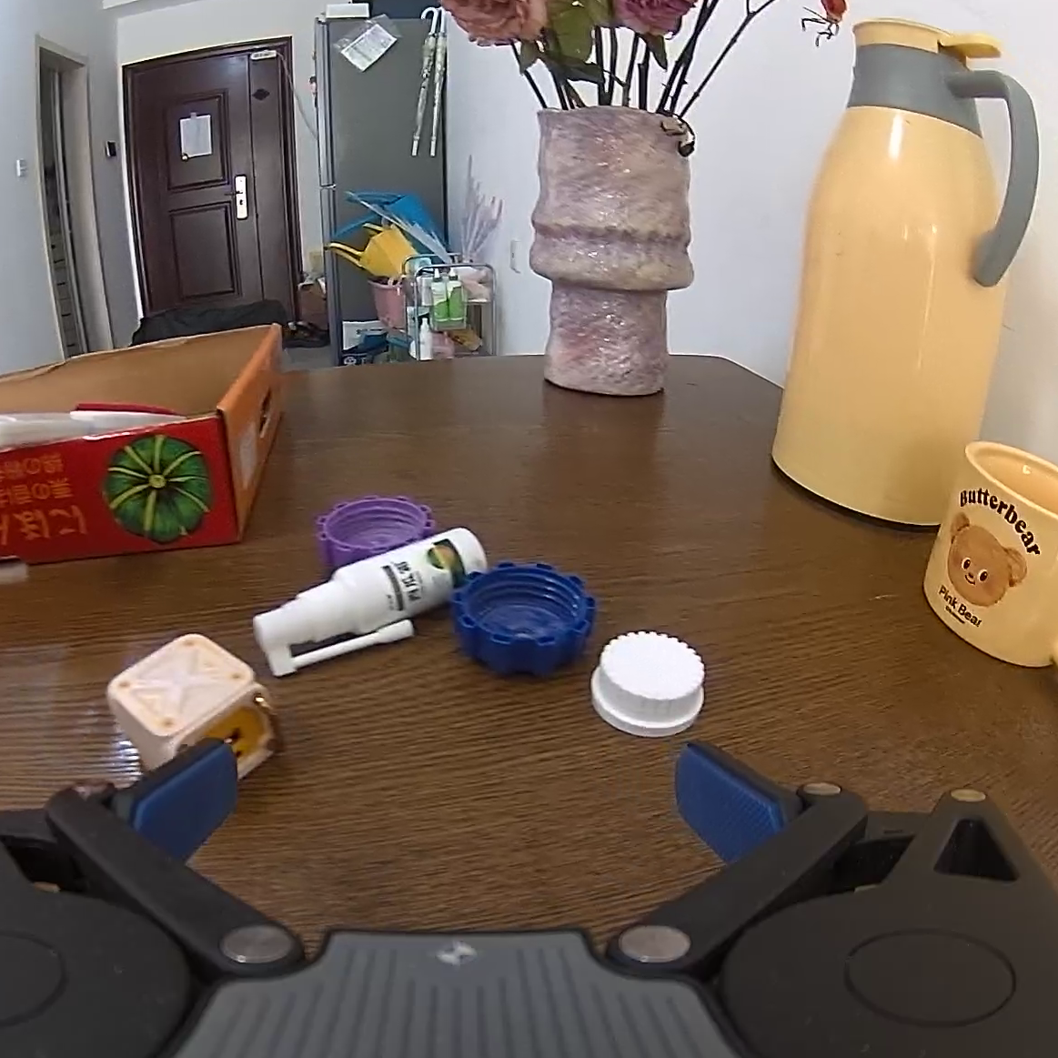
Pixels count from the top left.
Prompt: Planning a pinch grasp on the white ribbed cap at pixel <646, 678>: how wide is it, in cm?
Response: approx. 3.9 cm

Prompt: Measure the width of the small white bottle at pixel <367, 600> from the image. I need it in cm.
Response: approx. 3.3 cm

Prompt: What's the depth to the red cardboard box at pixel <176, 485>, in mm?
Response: approx. 309 mm

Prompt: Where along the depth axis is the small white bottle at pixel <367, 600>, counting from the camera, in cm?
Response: approx. 25.5 cm

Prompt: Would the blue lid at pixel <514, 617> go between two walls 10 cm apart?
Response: yes

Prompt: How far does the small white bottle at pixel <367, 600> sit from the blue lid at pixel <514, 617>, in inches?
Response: approx. 2.2 in

